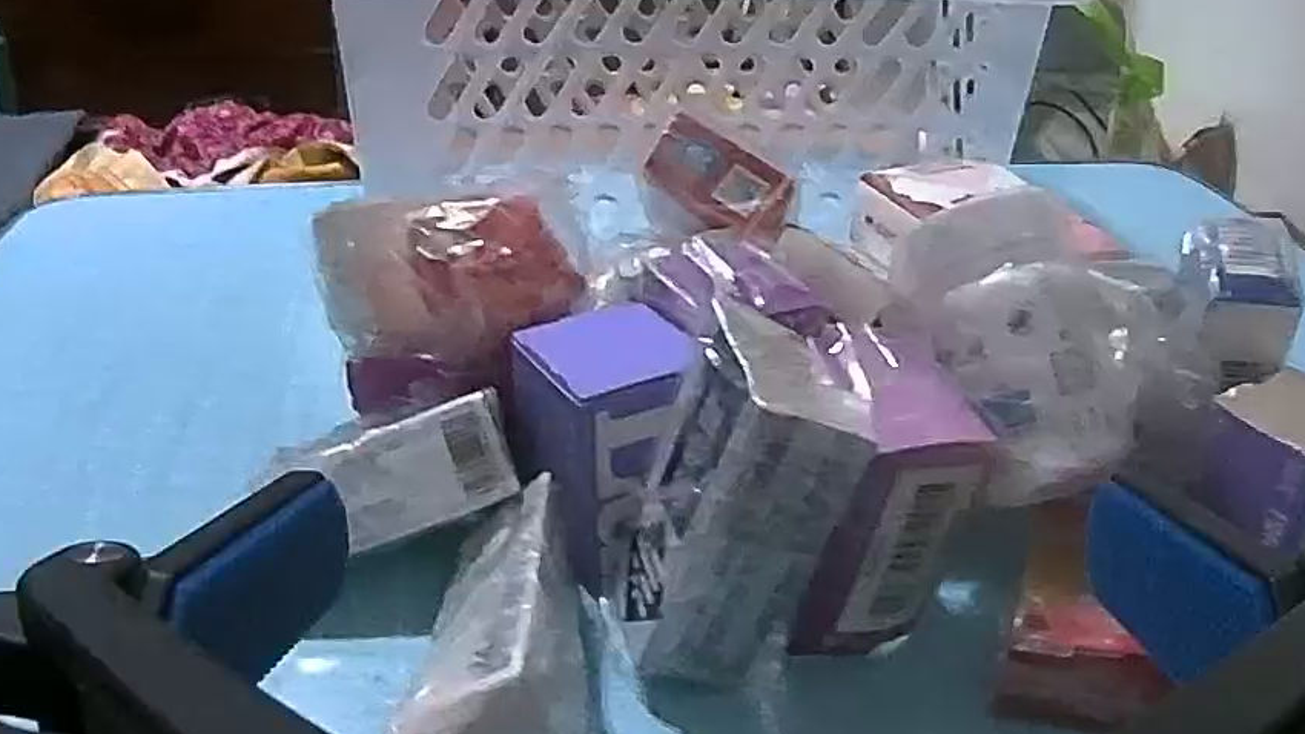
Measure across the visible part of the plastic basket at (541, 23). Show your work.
True size ≈ 25.2 cm
Edge pixels: (339, 42), (1050, 11)
Size in pixels = √((1050 − 339)² + (42 − 11)²) = 712 px
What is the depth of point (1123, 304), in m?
0.27
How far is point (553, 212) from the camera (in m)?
0.30
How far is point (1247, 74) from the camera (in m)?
1.11
